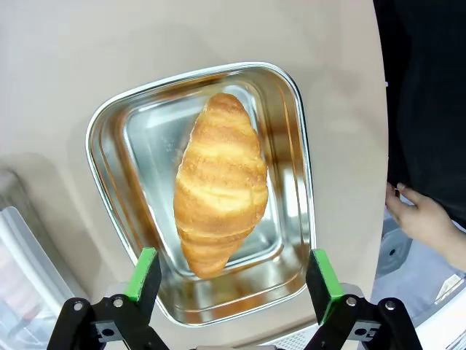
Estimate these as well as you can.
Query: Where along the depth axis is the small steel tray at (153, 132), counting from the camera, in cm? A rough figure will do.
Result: approximately 19cm
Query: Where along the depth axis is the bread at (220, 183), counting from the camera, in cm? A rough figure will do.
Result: approximately 16cm
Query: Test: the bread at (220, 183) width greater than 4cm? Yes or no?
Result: yes
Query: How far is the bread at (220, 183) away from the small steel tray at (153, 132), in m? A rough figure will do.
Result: approximately 0.07m
